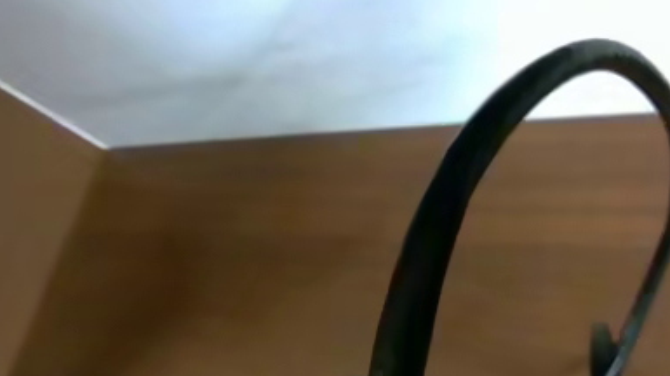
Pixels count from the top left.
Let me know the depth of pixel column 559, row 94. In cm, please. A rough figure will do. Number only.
58
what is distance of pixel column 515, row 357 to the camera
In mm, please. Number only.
520
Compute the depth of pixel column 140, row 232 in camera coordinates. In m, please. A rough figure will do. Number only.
0.88
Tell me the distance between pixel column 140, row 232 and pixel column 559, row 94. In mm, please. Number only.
630
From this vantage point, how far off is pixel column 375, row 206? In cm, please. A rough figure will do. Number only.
69
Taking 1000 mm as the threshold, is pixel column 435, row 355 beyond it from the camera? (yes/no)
no
